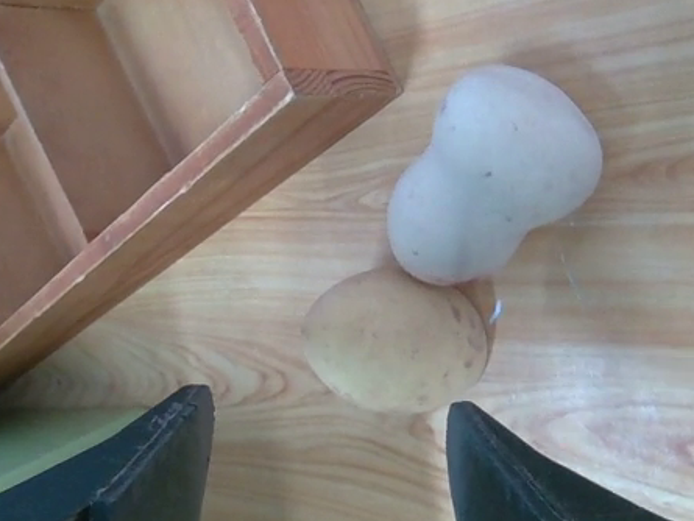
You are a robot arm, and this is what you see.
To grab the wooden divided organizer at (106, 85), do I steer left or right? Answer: It's left for the wooden divided organizer at (106, 85).
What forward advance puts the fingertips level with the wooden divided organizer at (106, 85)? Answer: 4.8 in ahead.
